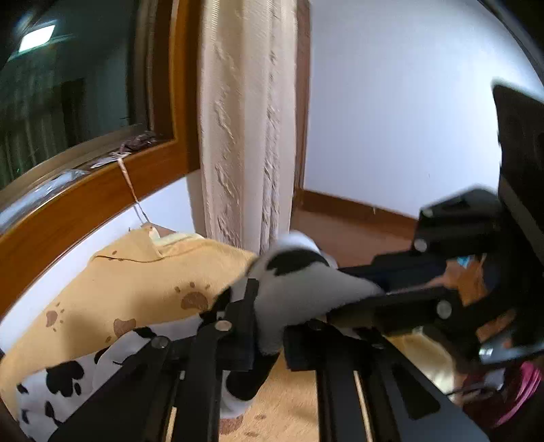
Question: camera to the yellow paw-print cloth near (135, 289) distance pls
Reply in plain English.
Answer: Measured from the camera, the yellow paw-print cloth near (135, 289) is 28.7 cm away.

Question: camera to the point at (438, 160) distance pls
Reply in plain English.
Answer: Measured from the camera, the point at (438, 160) is 131.4 cm away.

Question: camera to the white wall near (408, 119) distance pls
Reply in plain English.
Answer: Measured from the camera, the white wall near (408, 119) is 128.5 cm away.

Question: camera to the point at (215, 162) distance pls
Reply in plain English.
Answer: Measured from the camera, the point at (215, 162) is 58.5 cm away.

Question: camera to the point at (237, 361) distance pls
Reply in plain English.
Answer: Measured from the camera, the point at (237, 361) is 6.3 cm away.

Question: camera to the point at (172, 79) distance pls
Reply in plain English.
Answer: Measured from the camera, the point at (172, 79) is 40.5 cm away.

